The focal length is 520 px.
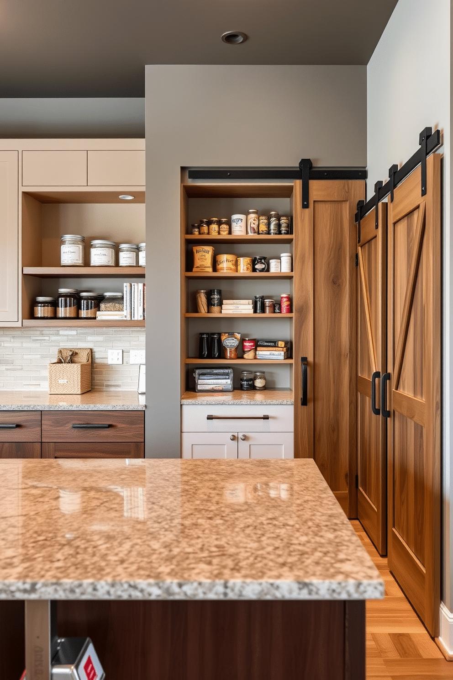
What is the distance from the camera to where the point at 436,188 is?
6.59 feet

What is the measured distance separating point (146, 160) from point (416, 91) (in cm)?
160

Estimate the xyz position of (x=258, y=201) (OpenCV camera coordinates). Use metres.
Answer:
(0.22, -0.96, 3.62)

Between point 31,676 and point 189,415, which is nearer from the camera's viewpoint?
point 31,676

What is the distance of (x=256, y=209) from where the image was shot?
11.9 feet

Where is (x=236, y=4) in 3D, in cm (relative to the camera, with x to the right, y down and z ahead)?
(5, -168, 262)

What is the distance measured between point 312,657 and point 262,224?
2.74 meters

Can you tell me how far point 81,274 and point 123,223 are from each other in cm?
57

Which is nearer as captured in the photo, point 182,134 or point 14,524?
point 14,524

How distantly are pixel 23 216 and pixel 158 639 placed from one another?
297 centimetres

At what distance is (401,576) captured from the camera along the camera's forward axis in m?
2.45

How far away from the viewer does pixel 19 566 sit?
0.89 metres

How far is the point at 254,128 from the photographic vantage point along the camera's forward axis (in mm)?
3232

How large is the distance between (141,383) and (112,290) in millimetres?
795

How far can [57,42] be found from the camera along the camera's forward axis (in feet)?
9.71

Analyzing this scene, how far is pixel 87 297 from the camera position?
11.5 feet

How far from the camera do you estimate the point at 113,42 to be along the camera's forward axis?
9.75 feet

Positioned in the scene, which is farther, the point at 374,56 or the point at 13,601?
the point at 374,56

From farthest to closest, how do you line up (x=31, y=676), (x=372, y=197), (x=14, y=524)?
(x=372, y=197)
(x=14, y=524)
(x=31, y=676)

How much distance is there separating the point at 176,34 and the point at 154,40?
0.46ft

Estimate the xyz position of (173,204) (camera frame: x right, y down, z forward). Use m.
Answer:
(-0.33, -0.84, 3.21)

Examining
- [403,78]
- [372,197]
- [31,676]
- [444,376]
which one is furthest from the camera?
[372,197]

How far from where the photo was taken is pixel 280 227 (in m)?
3.42
